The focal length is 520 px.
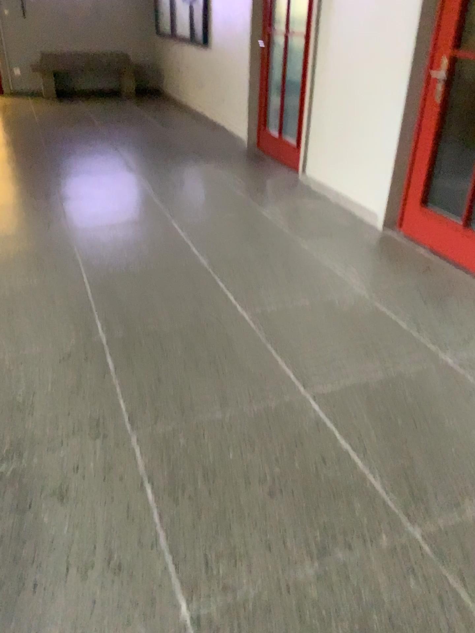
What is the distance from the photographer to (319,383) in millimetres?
2111

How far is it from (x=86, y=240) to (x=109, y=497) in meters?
2.07

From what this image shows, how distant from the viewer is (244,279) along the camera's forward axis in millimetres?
2898

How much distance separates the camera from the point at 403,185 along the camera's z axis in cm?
343

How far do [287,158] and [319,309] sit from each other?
2.67 m

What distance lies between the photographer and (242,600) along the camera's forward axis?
4.36 feet

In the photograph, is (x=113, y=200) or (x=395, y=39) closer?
(x=395, y=39)

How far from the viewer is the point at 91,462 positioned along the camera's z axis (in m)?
1.73

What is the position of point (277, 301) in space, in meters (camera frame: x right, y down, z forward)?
(0.21, -0.04, 2.69)

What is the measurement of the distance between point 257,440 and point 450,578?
71cm

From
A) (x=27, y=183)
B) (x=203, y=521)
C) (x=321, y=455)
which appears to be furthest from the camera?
(x=27, y=183)

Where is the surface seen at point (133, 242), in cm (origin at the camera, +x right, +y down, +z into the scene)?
(-65, -42, 330)

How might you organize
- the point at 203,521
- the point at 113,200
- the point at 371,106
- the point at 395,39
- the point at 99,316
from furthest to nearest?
the point at 113,200 > the point at 371,106 > the point at 395,39 > the point at 99,316 > the point at 203,521

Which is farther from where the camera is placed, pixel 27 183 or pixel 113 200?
pixel 27 183

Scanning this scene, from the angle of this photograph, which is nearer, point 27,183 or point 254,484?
point 254,484

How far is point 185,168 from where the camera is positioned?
4785 mm

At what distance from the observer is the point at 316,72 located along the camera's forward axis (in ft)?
13.6

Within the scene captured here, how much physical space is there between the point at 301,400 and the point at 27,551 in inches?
41.5

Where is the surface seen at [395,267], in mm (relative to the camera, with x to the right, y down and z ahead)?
(934, -250, 3076)

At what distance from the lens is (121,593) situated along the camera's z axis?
1.34 m

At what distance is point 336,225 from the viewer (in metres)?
3.63

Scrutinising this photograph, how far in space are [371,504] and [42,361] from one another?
1.42 m

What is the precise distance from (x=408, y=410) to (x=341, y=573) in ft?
2.47
